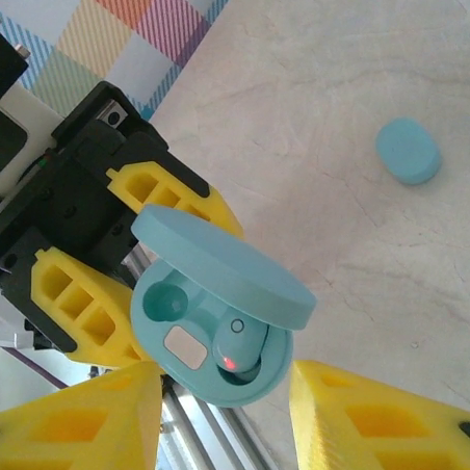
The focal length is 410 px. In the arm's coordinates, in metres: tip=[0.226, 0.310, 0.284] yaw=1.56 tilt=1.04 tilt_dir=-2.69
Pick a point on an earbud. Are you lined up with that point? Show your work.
Earbud: at (239, 338)
Where the gripper would land if it went straight down: (459, 399)
Gap right in the picture ≈ -0.011 m
Gap up in the picture ≈ 0.014 m
Picture right, in the arm's axes = (cos(yaw), sin(yaw)) = (cos(1.56), sin(1.56)) = (0.011, 1.000)
Picture up, in the arm's axes = (-sin(yaw), cos(yaw)) = (-1.000, 0.011)
Move = gap right × picture right + gap up × picture up = -0.011 × (0.011, 1.000) + 0.014 × (-1.000, 0.011) = (-0.014, -0.011) m
Target = tip + move = (0.226, 0.310) + (-0.014, -0.011) = (0.212, 0.299) m
Length of the move = √((-0.014)² + (-0.011)²) = 0.018 m
Lined up (within 0.02 m)? 0.018 < 0.02, so yes
